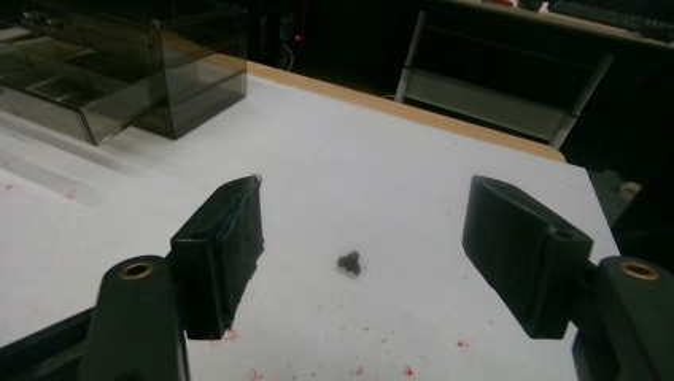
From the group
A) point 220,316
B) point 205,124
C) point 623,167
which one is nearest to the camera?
point 220,316

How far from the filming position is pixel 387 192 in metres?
0.316

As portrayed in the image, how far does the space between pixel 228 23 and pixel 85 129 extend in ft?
0.585

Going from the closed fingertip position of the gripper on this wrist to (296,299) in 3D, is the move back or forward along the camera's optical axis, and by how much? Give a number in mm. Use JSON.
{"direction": "forward", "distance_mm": 102}

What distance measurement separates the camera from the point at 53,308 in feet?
0.610

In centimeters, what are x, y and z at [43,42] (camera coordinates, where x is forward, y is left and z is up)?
(31.3, 26.7, 13.5)

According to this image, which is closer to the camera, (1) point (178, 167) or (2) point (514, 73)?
(1) point (178, 167)

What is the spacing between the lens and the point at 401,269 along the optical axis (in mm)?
247

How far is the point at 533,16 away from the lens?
1.000m

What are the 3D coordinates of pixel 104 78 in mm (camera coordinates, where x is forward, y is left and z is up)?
(305, 206, 99)

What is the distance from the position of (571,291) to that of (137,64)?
334 millimetres

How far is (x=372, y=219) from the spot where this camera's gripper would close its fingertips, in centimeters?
17.4

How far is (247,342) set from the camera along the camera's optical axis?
0.188m

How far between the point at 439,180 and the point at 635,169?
1946 millimetres

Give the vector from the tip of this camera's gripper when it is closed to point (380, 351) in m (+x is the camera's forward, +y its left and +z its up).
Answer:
(0.083, -0.016, -0.085)

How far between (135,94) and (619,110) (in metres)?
1.875

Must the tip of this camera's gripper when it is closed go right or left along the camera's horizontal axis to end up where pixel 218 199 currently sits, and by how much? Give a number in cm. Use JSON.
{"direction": "left", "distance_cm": 3.7}

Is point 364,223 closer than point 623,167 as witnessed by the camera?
Yes

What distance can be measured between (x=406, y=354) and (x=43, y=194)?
0.276 m

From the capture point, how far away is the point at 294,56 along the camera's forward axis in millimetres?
1962

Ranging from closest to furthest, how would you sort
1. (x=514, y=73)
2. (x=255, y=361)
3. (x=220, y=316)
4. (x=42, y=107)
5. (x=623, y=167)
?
1. (x=220, y=316)
2. (x=255, y=361)
3. (x=42, y=107)
4. (x=514, y=73)
5. (x=623, y=167)

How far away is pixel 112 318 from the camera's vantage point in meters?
0.053

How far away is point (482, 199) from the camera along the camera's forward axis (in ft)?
0.304

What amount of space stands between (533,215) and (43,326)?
0.230 metres

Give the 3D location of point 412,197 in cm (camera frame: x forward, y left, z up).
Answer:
(31.7, -7.0, -0.7)

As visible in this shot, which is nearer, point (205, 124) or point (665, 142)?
point (205, 124)

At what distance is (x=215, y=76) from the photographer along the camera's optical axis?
357 millimetres
